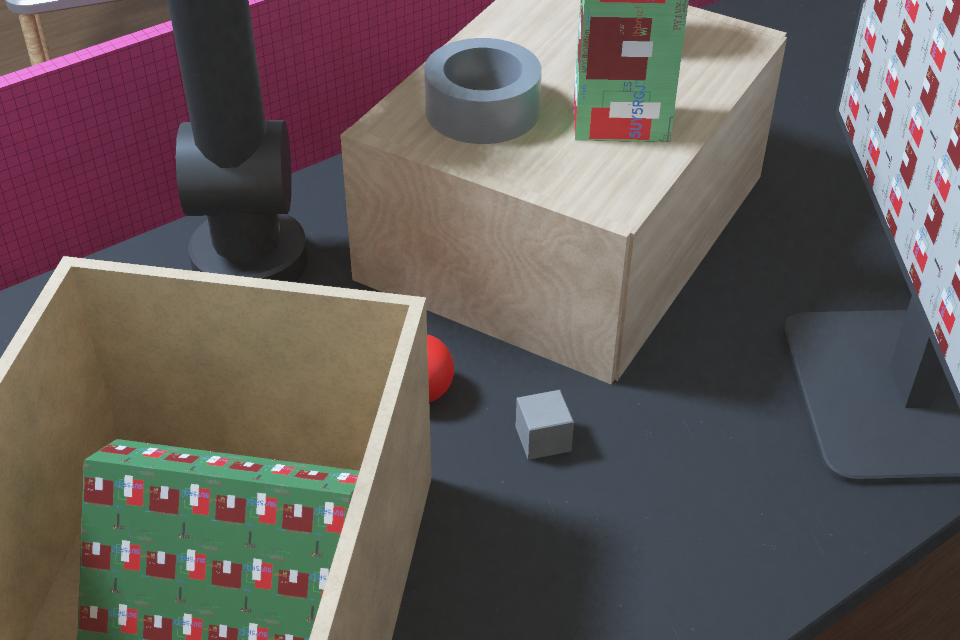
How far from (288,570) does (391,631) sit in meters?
0.12

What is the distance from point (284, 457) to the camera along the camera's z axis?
1.16 m

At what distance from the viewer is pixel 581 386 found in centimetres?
124.7

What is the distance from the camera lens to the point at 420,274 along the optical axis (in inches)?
51.03

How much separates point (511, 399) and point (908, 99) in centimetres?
45.6

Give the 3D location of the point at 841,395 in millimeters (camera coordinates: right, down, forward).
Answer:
(345, 72, 1226)

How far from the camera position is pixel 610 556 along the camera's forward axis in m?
1.10

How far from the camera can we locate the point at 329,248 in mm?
1396

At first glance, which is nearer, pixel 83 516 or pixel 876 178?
pixel 83 516

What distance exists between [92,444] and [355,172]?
35.8cm

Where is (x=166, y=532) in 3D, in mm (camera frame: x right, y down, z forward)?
(-234, 159, 960)

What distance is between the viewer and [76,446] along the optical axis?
1087mm

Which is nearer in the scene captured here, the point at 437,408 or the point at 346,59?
the point at 437,408

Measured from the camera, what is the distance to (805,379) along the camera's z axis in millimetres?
1241

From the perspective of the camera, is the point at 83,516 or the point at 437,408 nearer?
the point at 83,516

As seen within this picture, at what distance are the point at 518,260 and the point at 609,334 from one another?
11.0cm

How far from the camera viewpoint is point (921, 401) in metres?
1.21
